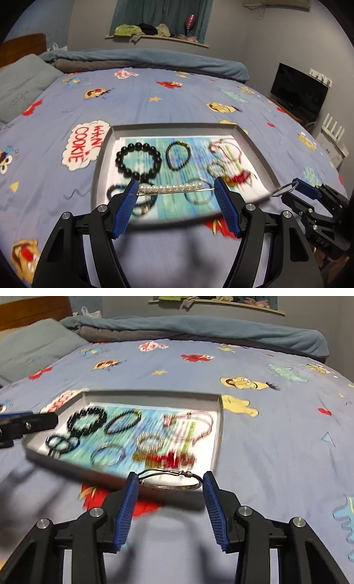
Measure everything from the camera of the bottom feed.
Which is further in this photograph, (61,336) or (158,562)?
(61,336)

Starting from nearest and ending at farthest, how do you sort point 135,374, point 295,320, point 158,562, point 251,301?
point 158,562 → point 135,374 → point 295,320 → point 251,301

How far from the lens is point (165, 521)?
16.5 centimetres

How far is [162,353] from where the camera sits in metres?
0.71

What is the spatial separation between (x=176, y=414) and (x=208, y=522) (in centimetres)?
19.8

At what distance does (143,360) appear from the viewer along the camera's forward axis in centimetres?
62.9

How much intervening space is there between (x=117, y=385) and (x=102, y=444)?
247 mm

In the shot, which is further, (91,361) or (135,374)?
(91,361)

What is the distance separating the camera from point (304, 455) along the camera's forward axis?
0.22m

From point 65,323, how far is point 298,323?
2.42m

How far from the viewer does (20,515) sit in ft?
0.50

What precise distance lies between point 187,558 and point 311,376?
713mm

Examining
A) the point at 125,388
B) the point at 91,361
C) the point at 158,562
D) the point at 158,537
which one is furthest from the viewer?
the point at 91,361

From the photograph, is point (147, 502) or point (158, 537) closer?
point (158, 537)

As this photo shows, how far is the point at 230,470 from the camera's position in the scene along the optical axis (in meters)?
0.21

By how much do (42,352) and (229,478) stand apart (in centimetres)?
102.7

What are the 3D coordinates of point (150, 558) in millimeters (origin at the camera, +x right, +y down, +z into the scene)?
(-21, 101, 132)

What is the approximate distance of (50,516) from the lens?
0.16 meters

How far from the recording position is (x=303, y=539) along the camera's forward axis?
5.3 cm

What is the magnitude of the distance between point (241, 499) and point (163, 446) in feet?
0.41

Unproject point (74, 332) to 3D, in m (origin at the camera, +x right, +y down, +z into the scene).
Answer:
(-0.719, -0.757, 0.993)

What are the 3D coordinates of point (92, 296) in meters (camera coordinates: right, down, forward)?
(-1.000, -1.713, 1.536)

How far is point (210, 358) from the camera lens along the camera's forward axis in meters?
0.64
